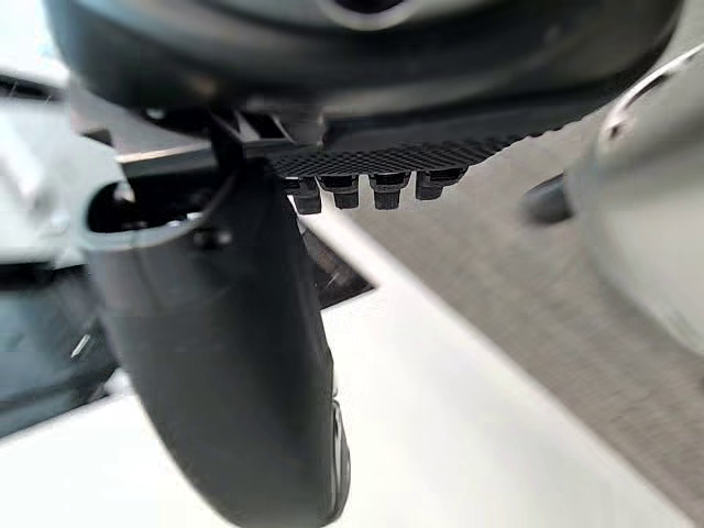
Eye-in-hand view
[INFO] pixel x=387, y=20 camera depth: 4.0 centimetres.
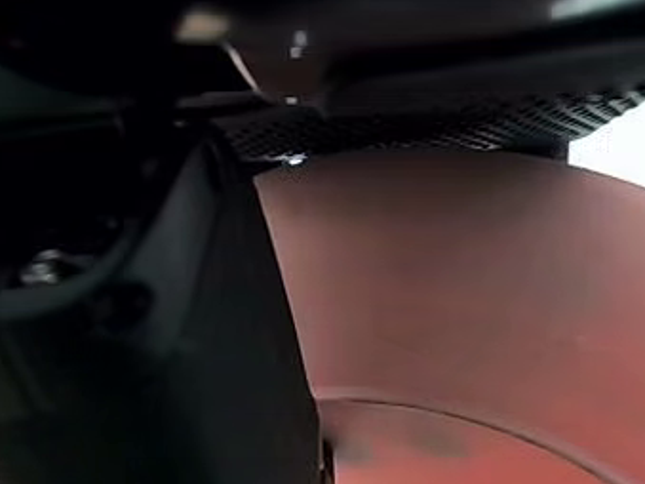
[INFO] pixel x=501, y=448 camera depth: 11.4 centimetres.
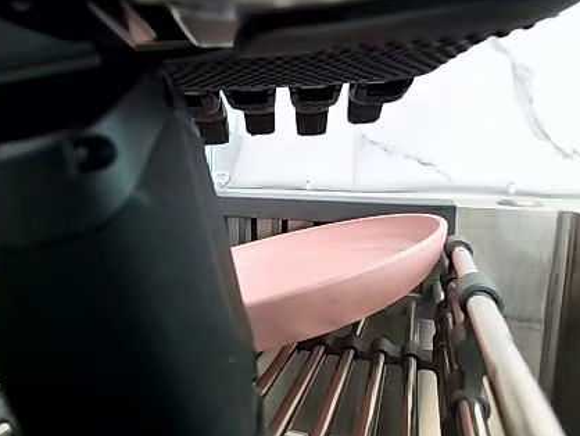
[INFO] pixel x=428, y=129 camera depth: 44.9 centimetres.
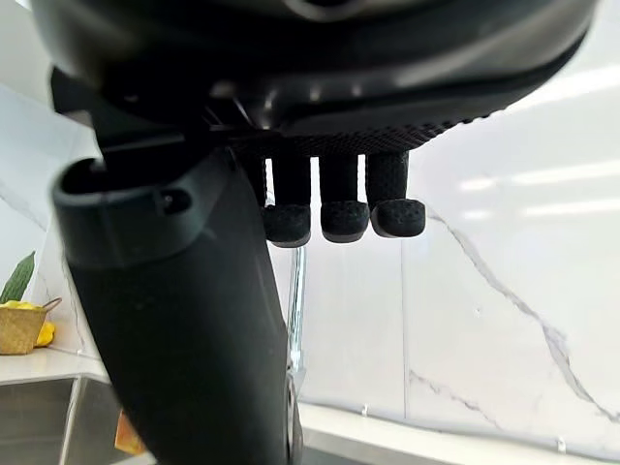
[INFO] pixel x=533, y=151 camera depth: 38.7 centimetres.
